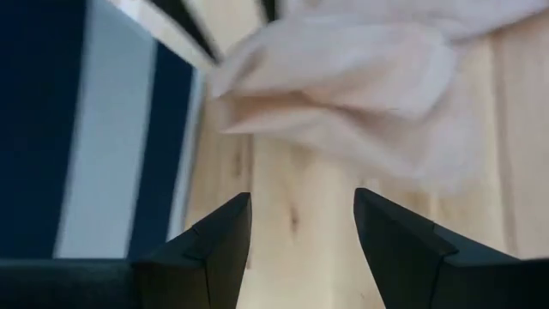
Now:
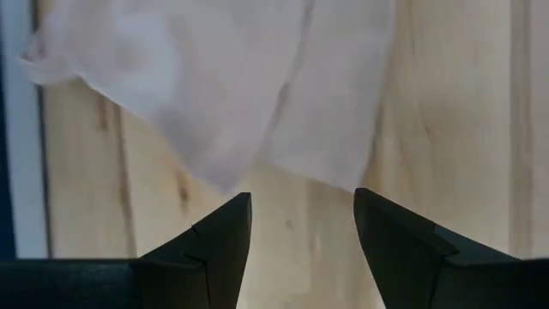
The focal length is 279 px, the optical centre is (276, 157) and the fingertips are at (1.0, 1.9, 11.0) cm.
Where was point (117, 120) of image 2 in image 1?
[249, 168]
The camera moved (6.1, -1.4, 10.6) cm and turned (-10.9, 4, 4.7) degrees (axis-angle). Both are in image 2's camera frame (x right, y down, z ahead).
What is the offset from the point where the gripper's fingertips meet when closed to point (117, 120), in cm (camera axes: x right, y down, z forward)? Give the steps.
In image 1: (249, 168)
Lens distortion: small
Without the rotation = (249, 168) rotated by (10.9, -4, -4.7) degrees = (228, 118)
Shift in x = 228 - 117 = 111 px
Pixels from centre = 228 - 276 = -48 px
Depth = (focal length × move right - pixels from centre × move ahead) / shift = (279 × 6.1 - (-48) × 10.6) / 111 = (1701.9 - (-508.8)) / 111 = 2210.7 / 111 = 19.9 cm
Right of the camera ≈ -11.5 cm
Down from the camera ≈ -2.7 cm
Offset = (right, down, depth) - fingertips = (-11.5, -2.7, 19.9) - (1.0, 1.9, 11.0) = (-12.5, -4.6, 8.9) cm
Would the fingertips close on that exact spot? no
